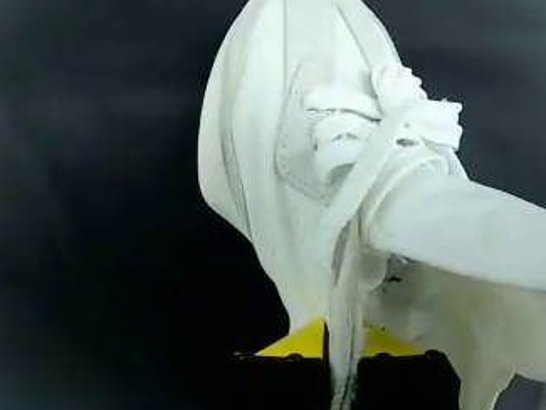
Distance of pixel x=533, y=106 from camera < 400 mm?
Yep

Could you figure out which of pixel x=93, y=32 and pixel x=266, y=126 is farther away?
pixel x=93, y=32

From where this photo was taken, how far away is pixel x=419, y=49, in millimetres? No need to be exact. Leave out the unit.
227

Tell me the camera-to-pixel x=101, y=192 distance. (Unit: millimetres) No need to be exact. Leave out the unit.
212

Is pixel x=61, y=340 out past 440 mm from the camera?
Nope

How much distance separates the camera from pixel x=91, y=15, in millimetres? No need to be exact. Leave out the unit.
223

